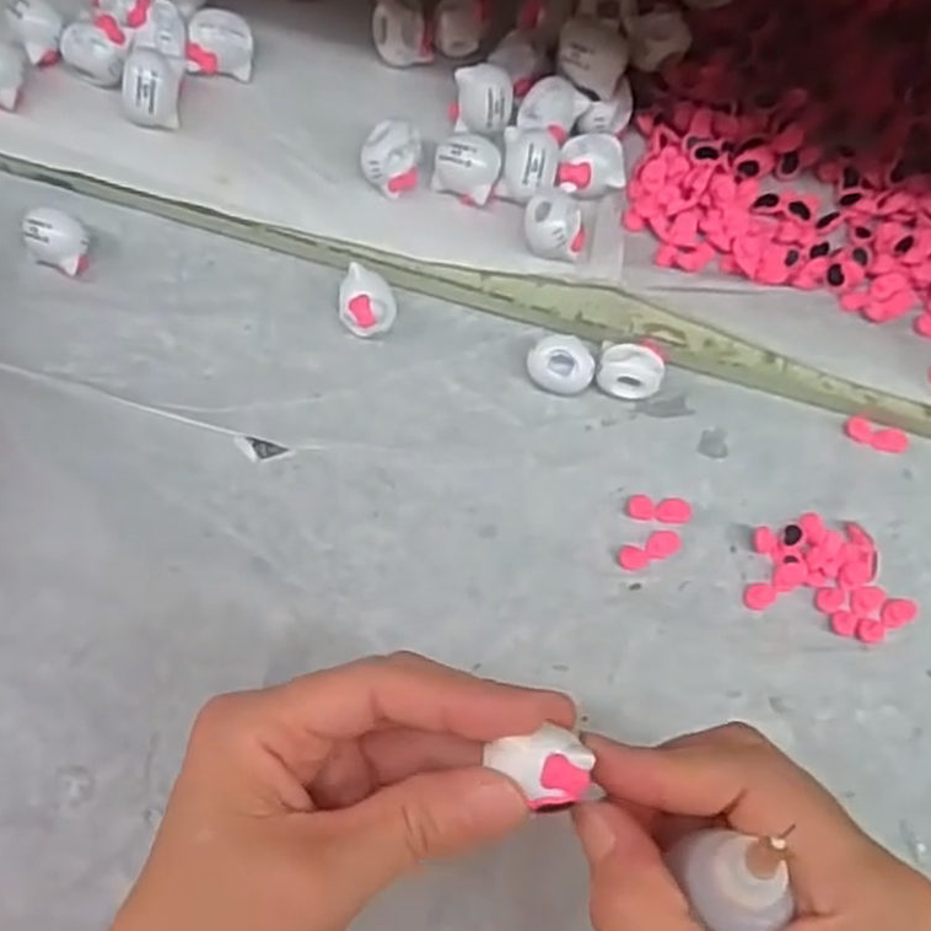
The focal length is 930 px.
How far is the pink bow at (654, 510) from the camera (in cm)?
36.0
